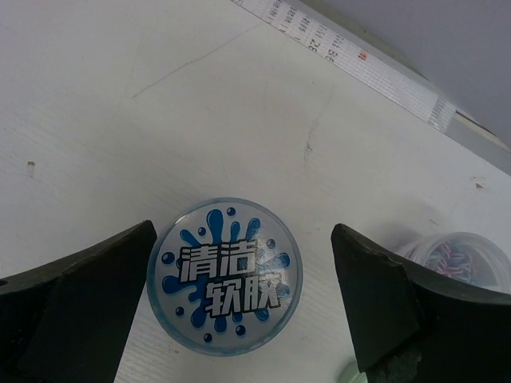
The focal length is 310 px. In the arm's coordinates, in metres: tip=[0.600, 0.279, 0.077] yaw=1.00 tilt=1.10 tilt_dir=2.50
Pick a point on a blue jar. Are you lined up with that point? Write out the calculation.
Blue jar: at (225, 275)
Where the gripper would land if it went straight down: (242, 231)
Offset right in the image ≈ -0.009 m
Offset up in the image ≈ -0.020 m
Image right, in the arm's axes = (cos(yaw), sin(yaw)) = (cos(1.00), sin(1.00)) = (0.540, 0.841)
Image up, in the arm's axes = (-sin(yaw), cos(yaw)) = (-0.841, 0.540)
Move = offset right * image right + offset up * image up = -0.009 * (0.540, 0.841) + (-0.020) * (-0.841, 0.540) = (0.012, -0.018) m
New position = tip + move = (0.600, 0.279) + (0.012, -0.018) = (0.612, 0.261) m
Distance to move = sqrt(0.012^2 + (-0.018)^2) = 0.022 m
Lined up (within 0.02 m)? 0.022 >= 0.02, so no
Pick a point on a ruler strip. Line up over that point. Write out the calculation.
Ruler strip: at (359, 59)
Where the gripper would land if it went straight down: (242, 231)
Offset right in the image ≈ 0.092 m
Offset up in the image ≈ 0.136 m
Image right, in the arm's axes = (cos(yaw), sin(yaw)) = (cos(1.00), sin(1.00)) = (0.540, 0.841)
Image up, in the arm's axes = (-sin(yaw), cos(yaw)) = (-0.841, 0.540)
Move = offset right * image right + offset up * image up = 0.092 * (0.540, 0.841) + 0.136 * (-0.841, 0.540) = (-0.065, 0.151) m
New position = tip + move = (0.600, 0.279) + (-0.065, 0.151) = (0.535, 0.430) m
Distance to move = sqrt((-0.065)^2 + 0.151^2) = 0.164 m
Lined up before moving (within 0.02 m)? 0.164 >= 0.02, so no
